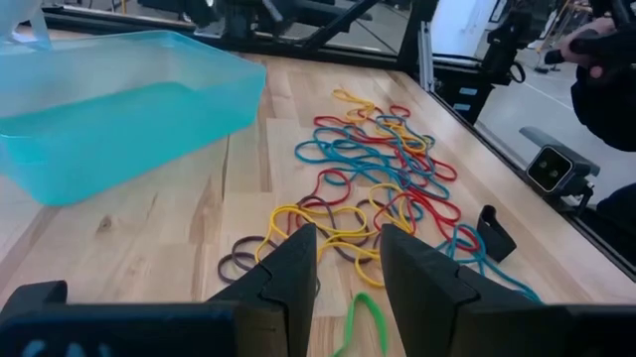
In the wrist camera image, pointing straight at the mint-green bin seen at <171, 104> requires the gripper to move up.
Taken left-right from the claw, the mint-green bin seen at <171, 104> is located 5 inches to the left.
Along the gripper's pointing direction, the mint-green bin seen at <171, 104> lies ahead of the fingertips by 7 inches.
